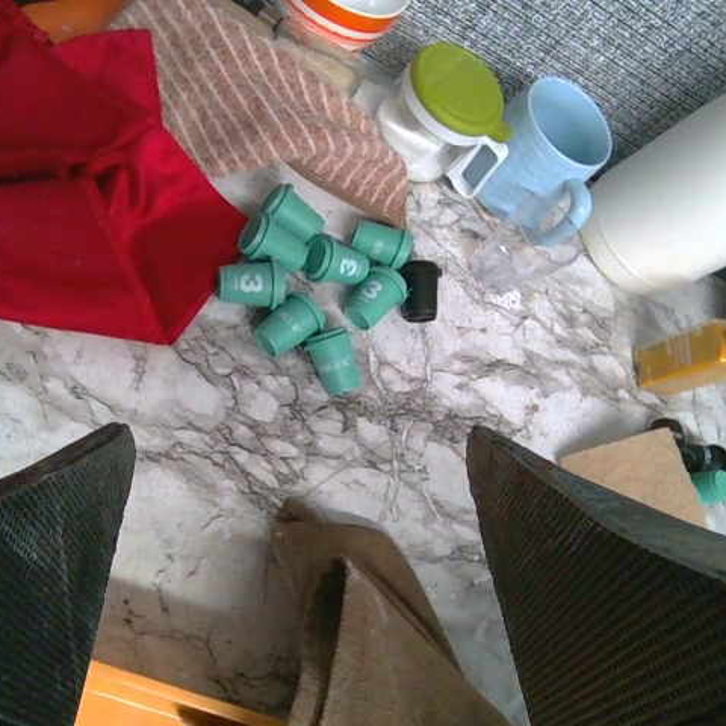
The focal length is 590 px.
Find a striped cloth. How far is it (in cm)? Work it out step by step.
Location: (259, 106)
Opposite edges: (156, 53), (407, 193)
Span in the image = √((407 - 156)² + (193 - 53)²) = 287 px
True span ≈ 21.6 cm
Distance from the camera = focal length · true span / span in the image = 590 · 21.6 / 287 = 44.4 cm
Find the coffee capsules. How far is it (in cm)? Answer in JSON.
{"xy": [339, 260], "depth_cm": 42.5}
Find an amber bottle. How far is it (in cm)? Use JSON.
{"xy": [705, 348], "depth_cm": 49.6}
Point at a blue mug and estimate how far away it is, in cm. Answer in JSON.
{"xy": [554, 152], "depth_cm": 46.5}
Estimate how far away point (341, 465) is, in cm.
40.9
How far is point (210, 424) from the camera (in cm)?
38.3
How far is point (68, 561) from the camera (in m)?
0.111
